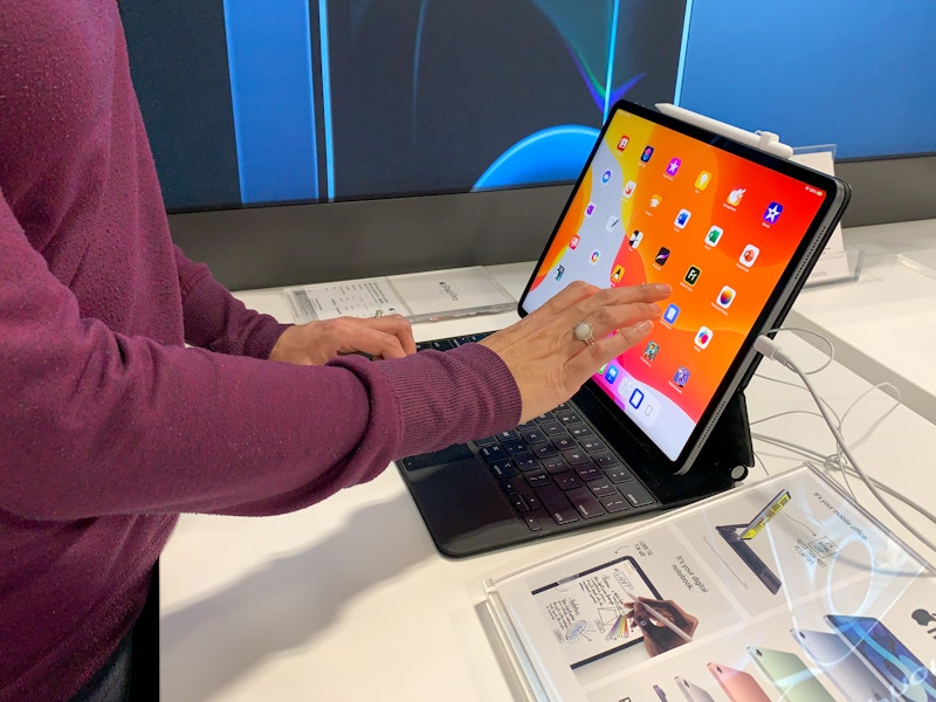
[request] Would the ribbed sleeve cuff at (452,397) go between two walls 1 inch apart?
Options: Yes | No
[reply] No
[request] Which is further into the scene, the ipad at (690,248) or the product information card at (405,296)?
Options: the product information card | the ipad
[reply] the product information card
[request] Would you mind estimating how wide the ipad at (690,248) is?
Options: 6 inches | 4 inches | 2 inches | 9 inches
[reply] 9 inches
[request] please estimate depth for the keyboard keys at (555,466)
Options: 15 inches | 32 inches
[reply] 32 inches
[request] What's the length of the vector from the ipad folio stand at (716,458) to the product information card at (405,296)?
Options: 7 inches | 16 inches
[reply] 16 inches
